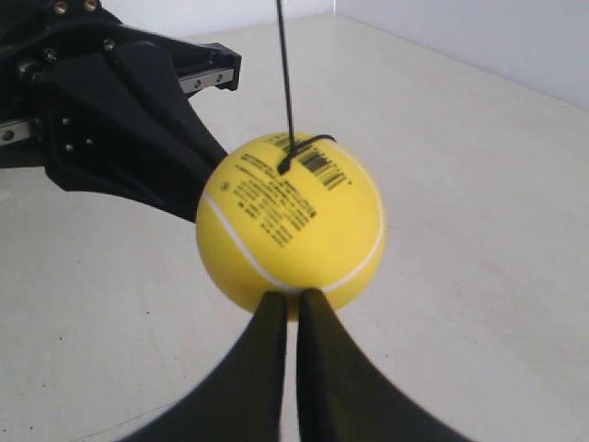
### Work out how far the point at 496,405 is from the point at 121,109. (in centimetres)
23.1

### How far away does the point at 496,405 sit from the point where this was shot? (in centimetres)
24.0

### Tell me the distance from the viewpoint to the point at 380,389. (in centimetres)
7.4

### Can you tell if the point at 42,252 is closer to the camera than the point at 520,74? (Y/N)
Y

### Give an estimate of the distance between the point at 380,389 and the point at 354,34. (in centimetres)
82.5

